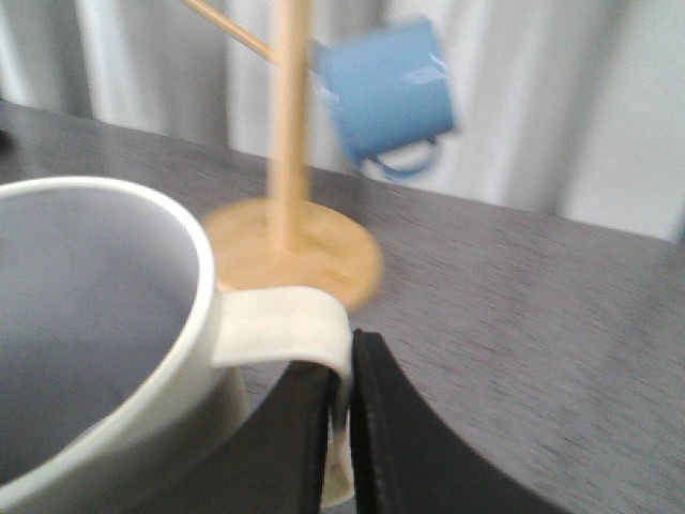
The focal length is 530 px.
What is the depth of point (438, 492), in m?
0.060
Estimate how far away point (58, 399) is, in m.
0.157
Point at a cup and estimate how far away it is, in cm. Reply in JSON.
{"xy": [383, 91], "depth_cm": 28.6}
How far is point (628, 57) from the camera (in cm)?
40.5
